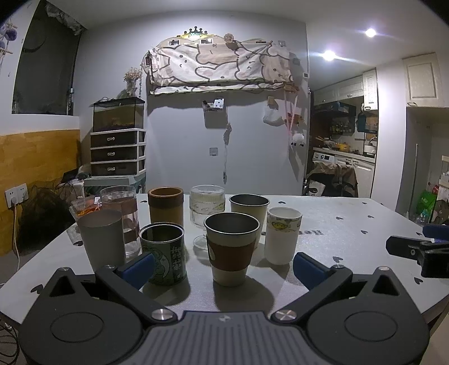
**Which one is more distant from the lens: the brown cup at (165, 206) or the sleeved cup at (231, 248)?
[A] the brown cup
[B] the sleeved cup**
[A]

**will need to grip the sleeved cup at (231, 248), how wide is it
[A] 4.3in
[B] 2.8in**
[B]

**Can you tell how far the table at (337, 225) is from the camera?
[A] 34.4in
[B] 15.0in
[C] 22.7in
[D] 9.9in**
[C]

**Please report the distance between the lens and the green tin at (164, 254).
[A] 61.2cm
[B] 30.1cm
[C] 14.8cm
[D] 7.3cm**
[B]

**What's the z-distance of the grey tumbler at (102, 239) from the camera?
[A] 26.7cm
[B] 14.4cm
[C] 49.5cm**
[A]

